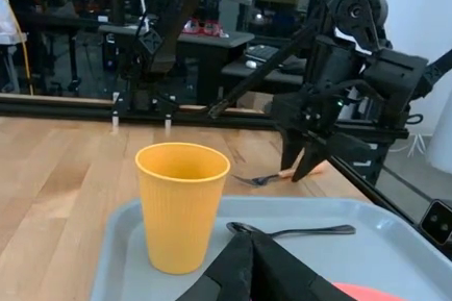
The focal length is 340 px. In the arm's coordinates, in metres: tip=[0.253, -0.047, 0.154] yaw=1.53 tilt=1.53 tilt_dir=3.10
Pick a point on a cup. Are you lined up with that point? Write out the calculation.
Cup: pixel (183, 168)
Spot straight below the gripper: below the picture
Error right in the picture ≈ -0.039 m
Error up in the picture ≈ 0.215 m
Picture right, in the arm's axes = (cos(yaw), sin(yaw)) = (cos(1.53), sin(1.53)) = (0.041, 0.999)
Picture up, in the arm's axes = (-sin(yaw), cos(yaw)) = (-0.999, 0.041)
Move = error right × picture right + error up × picture up = -0.039 × (0.041, 0.999) + 0.215 × (-0.999, 0.041) = (-0.216, -0.030) m
New position = tip + move = (0.253, -0.047) + (-0.216, -0.030) = (0.037, -0.077) m
Length of the move = √((-0.216)² + (-0.030)²) = 0.218 m
Lined up (within 0.02 m)? 0.218 ≥ 0.02, so no
